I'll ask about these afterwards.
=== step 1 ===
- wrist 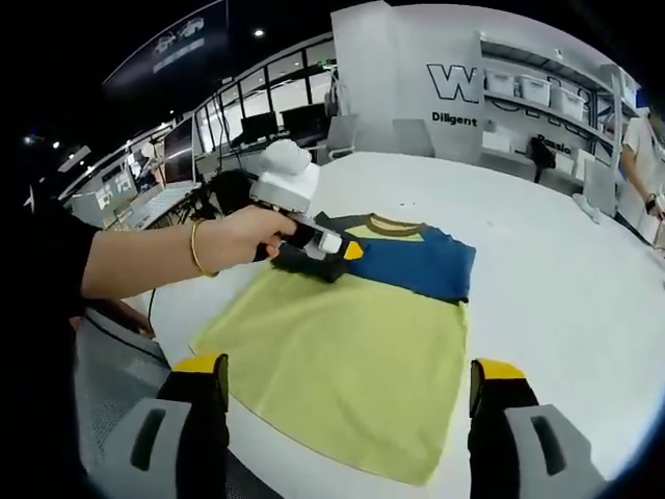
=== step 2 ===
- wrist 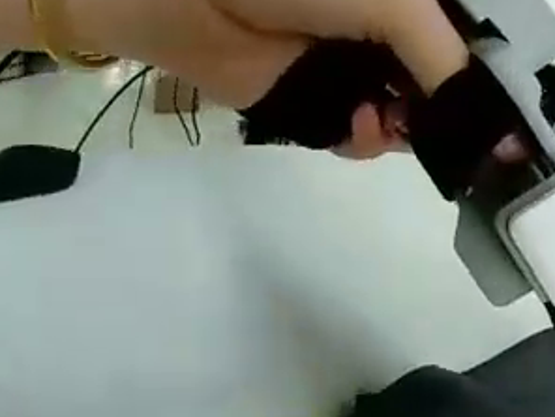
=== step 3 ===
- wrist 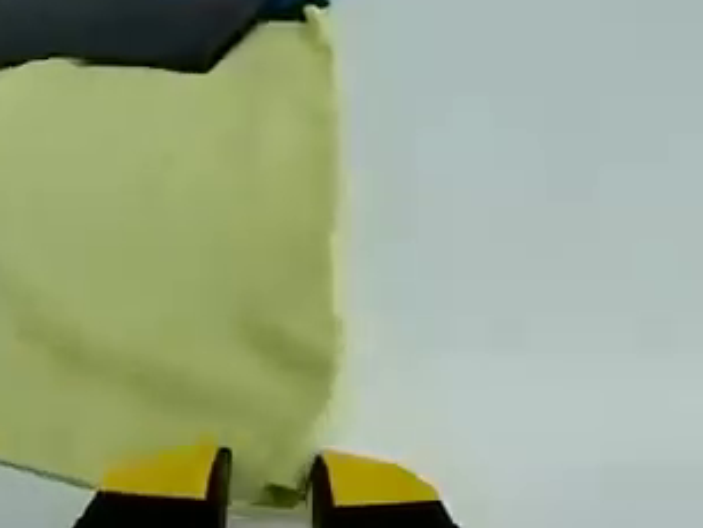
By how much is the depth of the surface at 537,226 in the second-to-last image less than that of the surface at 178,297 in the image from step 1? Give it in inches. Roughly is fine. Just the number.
11

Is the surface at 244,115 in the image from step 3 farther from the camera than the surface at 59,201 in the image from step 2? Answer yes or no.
No.

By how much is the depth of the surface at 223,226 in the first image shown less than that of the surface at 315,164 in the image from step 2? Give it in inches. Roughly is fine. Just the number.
9

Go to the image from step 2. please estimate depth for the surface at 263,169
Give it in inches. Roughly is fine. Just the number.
15

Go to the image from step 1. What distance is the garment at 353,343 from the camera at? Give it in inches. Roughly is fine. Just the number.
10

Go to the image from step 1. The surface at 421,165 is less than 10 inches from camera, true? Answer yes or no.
No.

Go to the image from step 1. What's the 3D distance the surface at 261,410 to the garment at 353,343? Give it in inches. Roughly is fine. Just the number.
6

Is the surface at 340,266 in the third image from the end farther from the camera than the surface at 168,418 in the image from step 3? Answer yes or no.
Yes.

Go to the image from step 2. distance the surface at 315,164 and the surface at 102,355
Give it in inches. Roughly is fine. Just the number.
12

